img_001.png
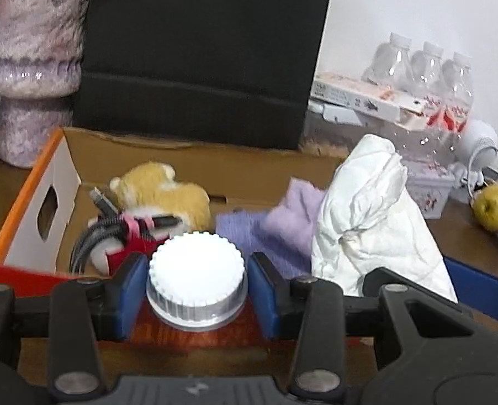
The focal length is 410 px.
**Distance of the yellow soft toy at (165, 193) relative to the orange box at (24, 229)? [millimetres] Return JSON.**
{"value_mm": 131}

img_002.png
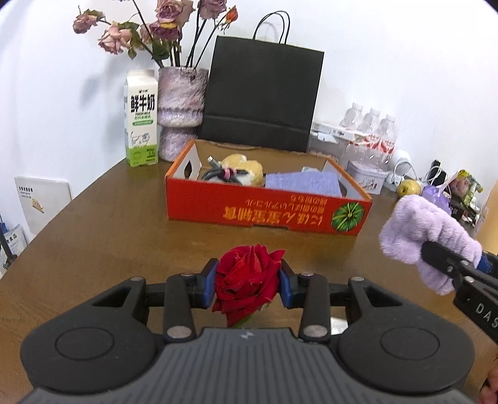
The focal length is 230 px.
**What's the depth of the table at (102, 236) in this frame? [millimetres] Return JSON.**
{"value_mm": 286}

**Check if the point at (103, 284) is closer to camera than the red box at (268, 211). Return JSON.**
{"value": true}

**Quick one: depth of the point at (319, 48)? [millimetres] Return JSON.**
{"value_mm": 511}

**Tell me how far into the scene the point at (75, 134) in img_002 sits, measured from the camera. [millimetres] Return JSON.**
{"value_mm": 619}

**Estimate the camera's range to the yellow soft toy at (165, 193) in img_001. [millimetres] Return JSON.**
{"value_mm": 359}

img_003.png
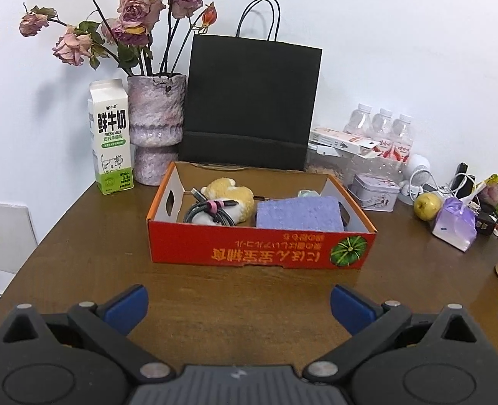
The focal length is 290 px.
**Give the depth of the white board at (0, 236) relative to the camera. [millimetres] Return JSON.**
{"value_mm": 774}

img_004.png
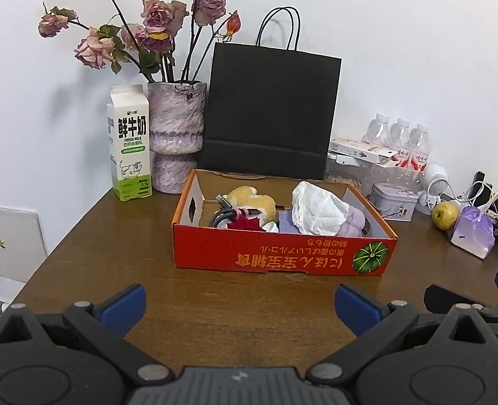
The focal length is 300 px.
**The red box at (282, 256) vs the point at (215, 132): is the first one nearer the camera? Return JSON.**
{"value": true}

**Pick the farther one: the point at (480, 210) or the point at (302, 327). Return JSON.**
{"value": "point at (480, 210)"}

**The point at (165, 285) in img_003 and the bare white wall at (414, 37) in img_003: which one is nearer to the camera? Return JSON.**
{"value": "point at (165, 285) in img_003"}

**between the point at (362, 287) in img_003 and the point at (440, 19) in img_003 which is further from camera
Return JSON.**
{"value": "point at (440, 19) in img_003"}

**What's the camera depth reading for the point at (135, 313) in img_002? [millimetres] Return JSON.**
{"value_mm": 71}

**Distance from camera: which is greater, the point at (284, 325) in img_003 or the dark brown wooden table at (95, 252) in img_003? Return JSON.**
{"value": "dark brown wooden table at (95, 252) in img_003"}

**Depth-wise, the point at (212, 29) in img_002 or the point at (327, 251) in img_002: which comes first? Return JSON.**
{"value": "point at (327, 251) in img_002"}

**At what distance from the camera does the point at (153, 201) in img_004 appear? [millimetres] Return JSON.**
{"value_mm": 593}

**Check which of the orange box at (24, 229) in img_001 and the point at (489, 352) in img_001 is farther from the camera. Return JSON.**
{"value": "orange box at (24, 229) in img_001"}

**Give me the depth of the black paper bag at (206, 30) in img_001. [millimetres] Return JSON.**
{"value_mm": 404}

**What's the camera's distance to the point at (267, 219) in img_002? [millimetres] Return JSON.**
{"value_mm": 352}

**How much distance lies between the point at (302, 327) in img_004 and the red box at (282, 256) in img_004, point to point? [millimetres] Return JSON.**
{"value_mm": 106}

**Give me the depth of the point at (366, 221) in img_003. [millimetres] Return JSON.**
{"value_mm": 425}

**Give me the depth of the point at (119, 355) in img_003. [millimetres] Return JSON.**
{"value_mm": 61}

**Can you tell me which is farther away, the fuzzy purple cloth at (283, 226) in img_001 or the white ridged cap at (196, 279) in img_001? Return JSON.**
{"value": "fuzzy purple cloth"}

